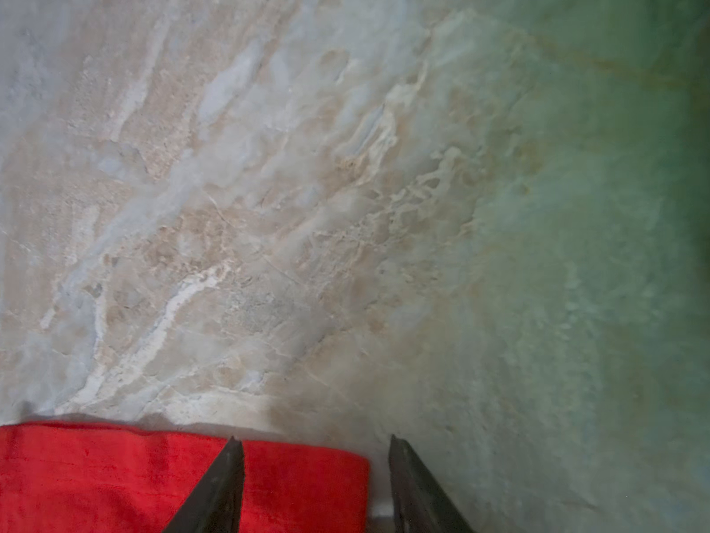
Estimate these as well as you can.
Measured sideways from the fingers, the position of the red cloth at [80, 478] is 10.0 centimetres left.
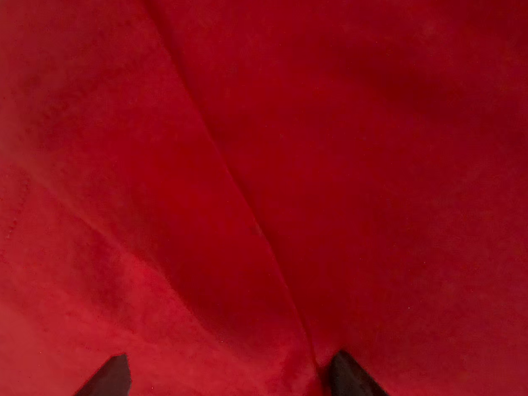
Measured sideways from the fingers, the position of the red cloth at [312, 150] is 2.3 centimetres right.
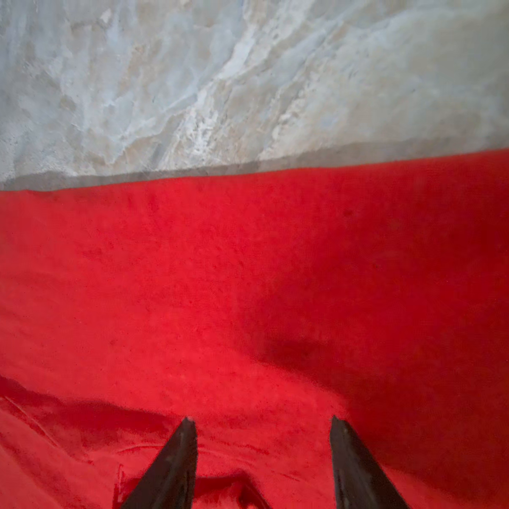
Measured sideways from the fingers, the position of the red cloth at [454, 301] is 6.1 centimetres right.
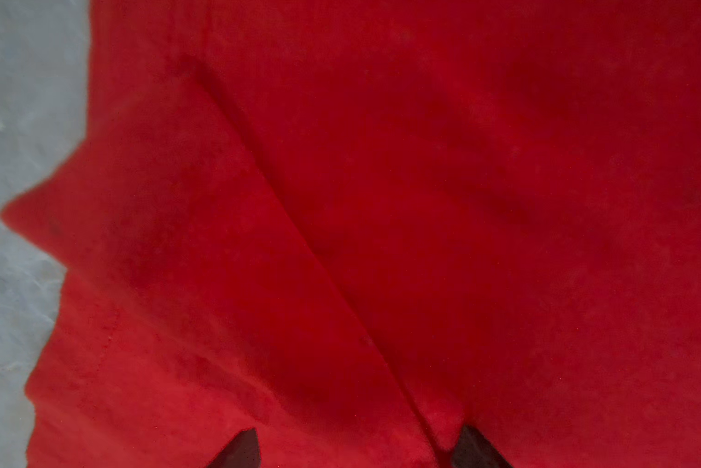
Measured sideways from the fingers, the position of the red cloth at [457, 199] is 2.4 centimetres right.
